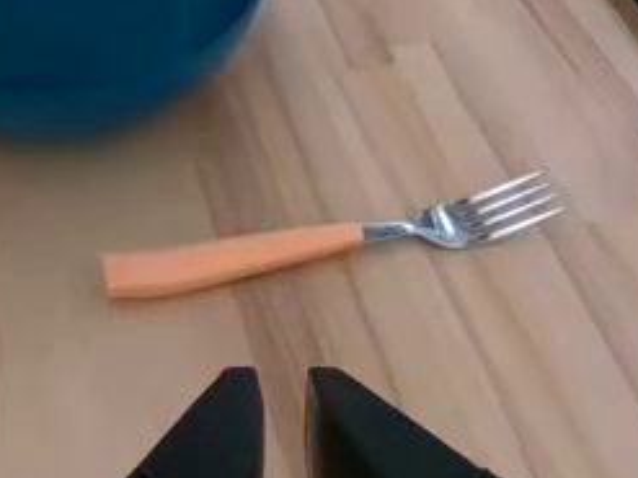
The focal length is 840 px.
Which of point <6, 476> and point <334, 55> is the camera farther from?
point <334, 55>

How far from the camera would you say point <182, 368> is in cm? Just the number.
31.6

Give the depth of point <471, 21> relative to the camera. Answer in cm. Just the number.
46.6

